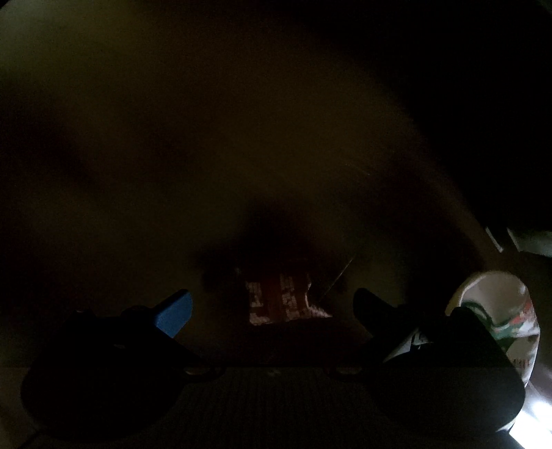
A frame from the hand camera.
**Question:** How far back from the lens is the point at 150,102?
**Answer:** 16.9 cm.

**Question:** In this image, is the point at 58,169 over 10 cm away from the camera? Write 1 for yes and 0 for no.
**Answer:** 1

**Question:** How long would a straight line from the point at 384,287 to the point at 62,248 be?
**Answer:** 28.4 cm.

